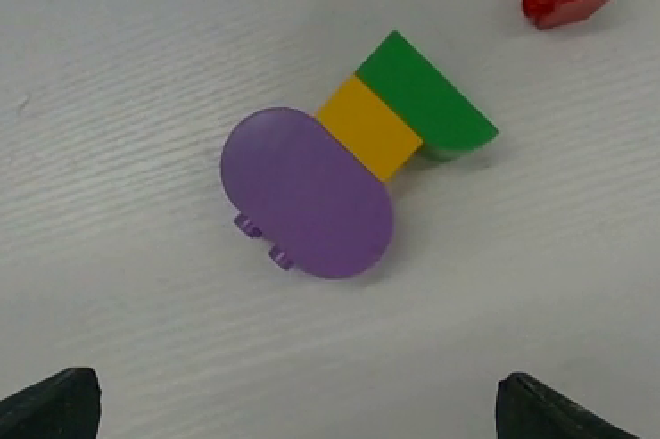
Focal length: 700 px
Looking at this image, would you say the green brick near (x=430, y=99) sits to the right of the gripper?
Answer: Yes
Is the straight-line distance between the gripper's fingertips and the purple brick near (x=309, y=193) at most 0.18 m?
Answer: Yes
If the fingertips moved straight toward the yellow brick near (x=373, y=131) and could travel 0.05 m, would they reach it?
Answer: No
